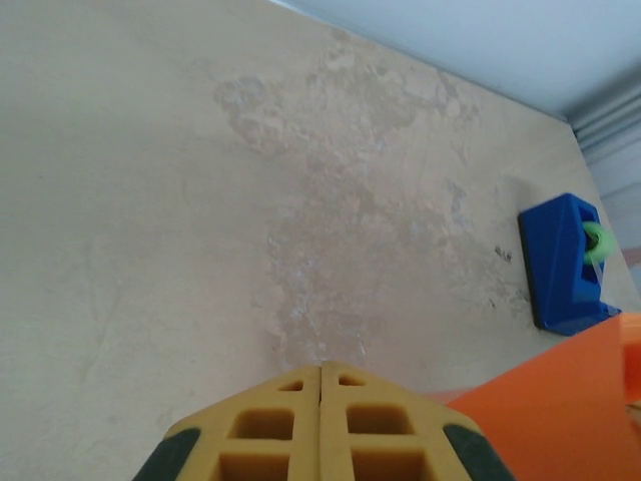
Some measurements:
Q1. Distance from pixel (48, 195) to pixel (577, 440) in centimetres? Digits only.
A1. 28.2

Q2. Find the distance between pixel (42, 321) and the camera. (in centimetres) Digits only.
A2. 21.6

Q3. Quick one: depth of pixel (309, 419) in centimetres? Digits only.
A3. 6.6

Q4. How far into the scene is pixel (48, 195), counting from the camera in centimetres? Digits only.
A4. 24.0

Q5. How far is pixel (292, 241) from where the picture was taken in centimetres? Digits only.
A5. 31.8

Q6. How far is pixel (577, 440) from where the picture was taken in centimetres? Digits only.
A6. 9.4

